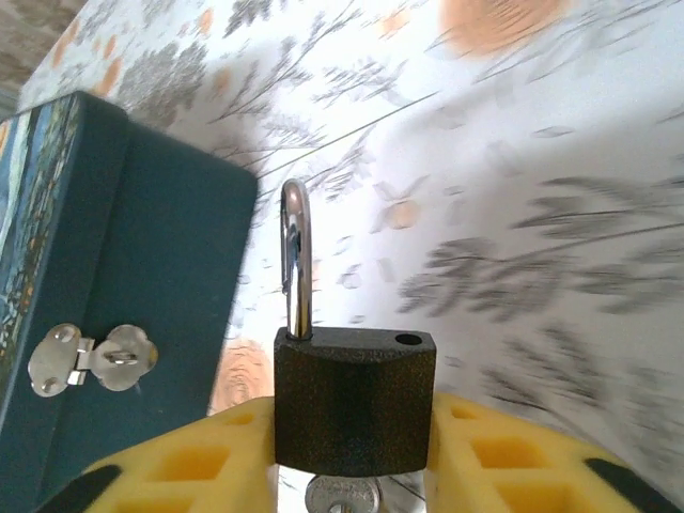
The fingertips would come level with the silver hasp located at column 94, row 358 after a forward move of 0.04 m.
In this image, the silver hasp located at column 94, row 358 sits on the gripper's left.
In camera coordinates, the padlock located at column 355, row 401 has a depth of 0.08 m.
